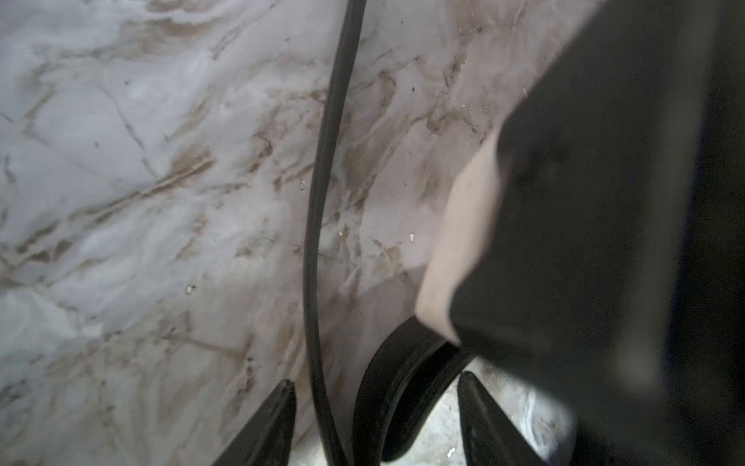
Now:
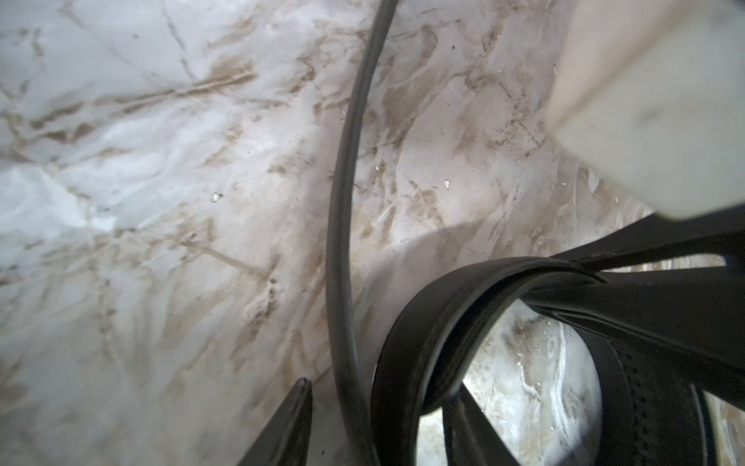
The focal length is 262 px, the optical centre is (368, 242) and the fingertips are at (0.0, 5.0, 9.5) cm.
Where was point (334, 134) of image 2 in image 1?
[296, 206]
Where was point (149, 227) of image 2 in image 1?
[133, 327]
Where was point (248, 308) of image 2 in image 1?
[229, 387]
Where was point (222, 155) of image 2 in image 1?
[190, 247]
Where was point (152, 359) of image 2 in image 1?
[151, 443]
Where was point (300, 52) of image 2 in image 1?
[255, 127]
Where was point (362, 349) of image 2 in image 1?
[337, 408]
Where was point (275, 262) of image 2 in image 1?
[250, 341]
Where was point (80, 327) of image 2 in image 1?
[86, 425]
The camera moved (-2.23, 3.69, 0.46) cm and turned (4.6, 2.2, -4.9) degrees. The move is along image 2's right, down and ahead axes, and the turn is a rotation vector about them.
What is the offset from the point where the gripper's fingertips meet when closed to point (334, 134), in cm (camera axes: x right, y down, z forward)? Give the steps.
Same point in image 1: (296, 206)
Lens distortion: small
Corrected for the turn = (296, 206) rotated by (-4.6, -2.2, 4.9) degrees = (288, 220)
Shift in y = 220 - 134 = 86 px
Pixels from centre = 220 - 242 = -22 px
Depth = (focal length × move down - pixels from centre × move ahead) / shift = (262 × 3.69 - (-22) × 0.46) / 86 = (966.78 - (-10.12)) / 86 = 976.9 / 86 = 11.4 cm
Right of the camera ≈ -1.5 cm
Down from the camera ≈ -4.4 cm
From the fingertips = (right, down, depth) - fingertips = (-1.5, -4.4, 11.4) - (0.0, 5.0, 9.5) = (-1.5, -9.4, 1.9) cm
If I closed now, would that point be between the fingertips? no
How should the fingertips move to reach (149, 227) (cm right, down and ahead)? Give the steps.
Same point in image 1: (133, 327)
Lens distortion: small
Corrected for the turn = (133, 327) rotated by (-4.6, -2.2, 4.9) degrees = (99, 332)
Shift in y = 332 - 227 = 105 px
Pixels from centre = 332 - 242 = 90 px
Depth = (focal length × move down - pixels from centre × move ahead) / shift = (262 × 3.69 - 90 × 0.46) / 105 = (966.78 - 41.4) / 105 = 925.38 / 105 = 8.8 cm
Right of the camera = (x - centre x) × depth / focal length = (149 - 368) × 8.8 / 262 = -7.4 cm
Down from the camera = (y - centre y) × depth / focal length = (227 - 242) × 8.8 / 262 = -0.5 cm
From the fingertips = (right, down, depth) - fingertips = (-7.4, -0.5, 8.8) - (0.0, 5.0, 9.5) = (-7.4, -5.5, -0.7) cm
If I closed now, would that point be between the fingertips? no
